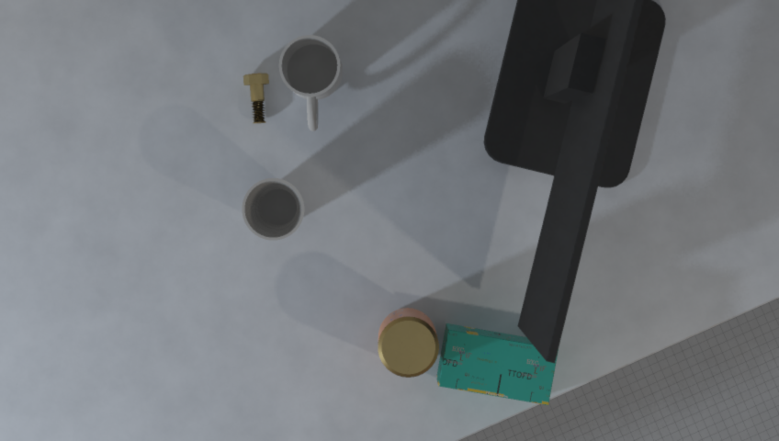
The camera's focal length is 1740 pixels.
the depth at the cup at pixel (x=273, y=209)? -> Approx. 1.99 metres.
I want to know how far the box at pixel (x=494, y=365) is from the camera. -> Approx. 1.92 metres.
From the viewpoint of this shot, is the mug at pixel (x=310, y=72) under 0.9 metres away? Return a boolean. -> False
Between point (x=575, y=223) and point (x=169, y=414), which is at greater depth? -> Point (x=169, y=414).
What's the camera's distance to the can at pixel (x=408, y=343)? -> Approx. 1.87 metres.
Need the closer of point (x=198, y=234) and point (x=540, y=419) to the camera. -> Point (x=198, y=234).
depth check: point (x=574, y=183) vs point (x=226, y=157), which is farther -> Point (x=226, y=157).
